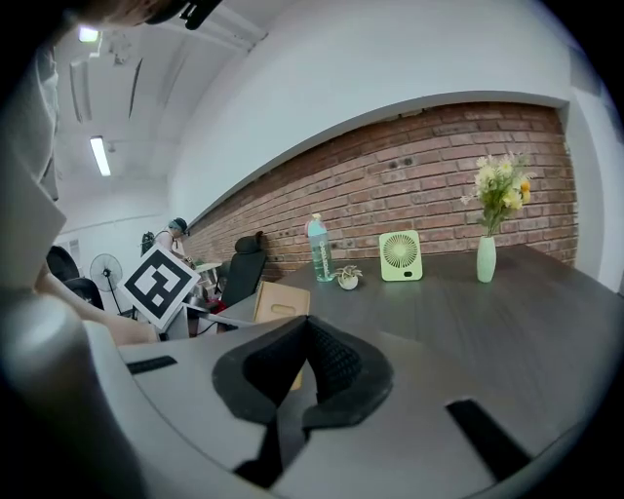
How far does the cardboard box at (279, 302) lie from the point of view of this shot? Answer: 210 mm
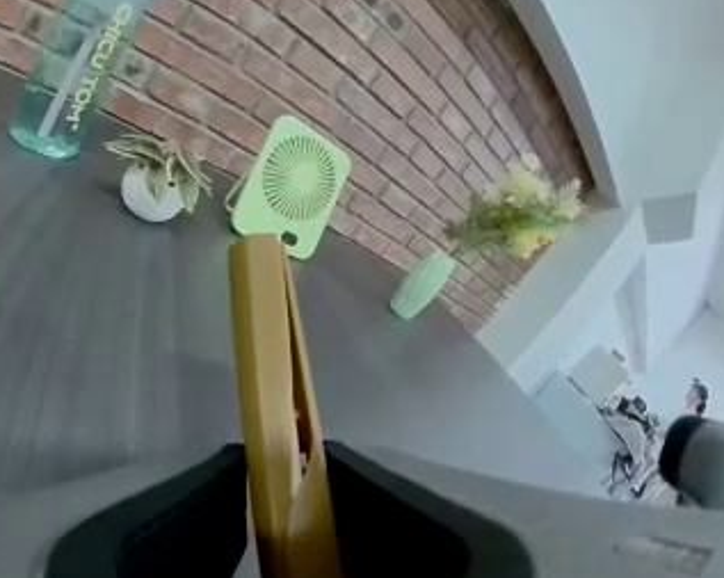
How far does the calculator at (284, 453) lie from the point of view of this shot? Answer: 87 mm
